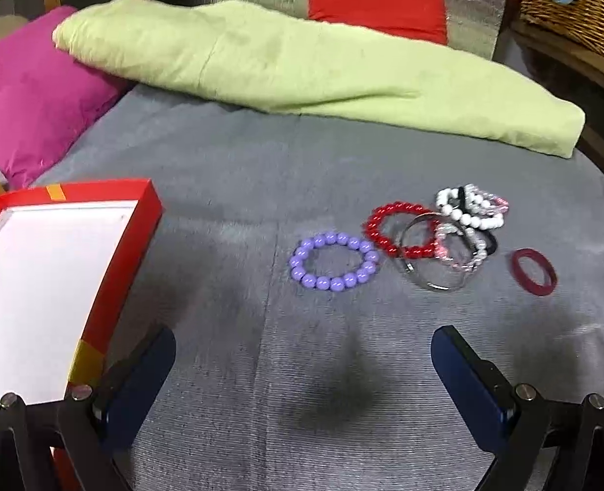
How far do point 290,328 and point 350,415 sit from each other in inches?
2.46

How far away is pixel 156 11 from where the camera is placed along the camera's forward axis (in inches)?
12.28

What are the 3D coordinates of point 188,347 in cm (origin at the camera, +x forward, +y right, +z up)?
(16.3, -6.7, -6.1)

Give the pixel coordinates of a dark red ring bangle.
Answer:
[533, 271]

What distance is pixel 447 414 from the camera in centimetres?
13.7

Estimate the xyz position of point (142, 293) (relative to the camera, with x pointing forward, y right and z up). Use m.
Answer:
(0.185, -0.109, -0.033)

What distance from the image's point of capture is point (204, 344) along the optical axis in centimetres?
16.6

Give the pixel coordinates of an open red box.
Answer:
(32, 297)

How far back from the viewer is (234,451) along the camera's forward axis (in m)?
0.125

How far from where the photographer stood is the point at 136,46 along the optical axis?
29.2 cm

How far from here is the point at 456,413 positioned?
13.7cm

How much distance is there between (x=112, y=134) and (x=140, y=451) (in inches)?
14.95

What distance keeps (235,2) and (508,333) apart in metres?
0.780

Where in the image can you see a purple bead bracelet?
(334, 261)

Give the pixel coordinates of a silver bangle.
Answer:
[432,258]

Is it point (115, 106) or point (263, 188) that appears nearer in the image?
point (263, 188)

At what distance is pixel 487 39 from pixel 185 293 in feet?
3.492

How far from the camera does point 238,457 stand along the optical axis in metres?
0.123

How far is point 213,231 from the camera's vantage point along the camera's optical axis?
0.748ft

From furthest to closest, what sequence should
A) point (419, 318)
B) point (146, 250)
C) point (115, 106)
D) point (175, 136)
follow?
point (115, 106) → point (175, 136) → point (146, 250) → point (419, 318)

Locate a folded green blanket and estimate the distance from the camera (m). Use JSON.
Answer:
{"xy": [302, 67], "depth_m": 0.342}

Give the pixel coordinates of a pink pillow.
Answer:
(22, 96)

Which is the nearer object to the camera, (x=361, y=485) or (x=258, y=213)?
(x=361, y=485)
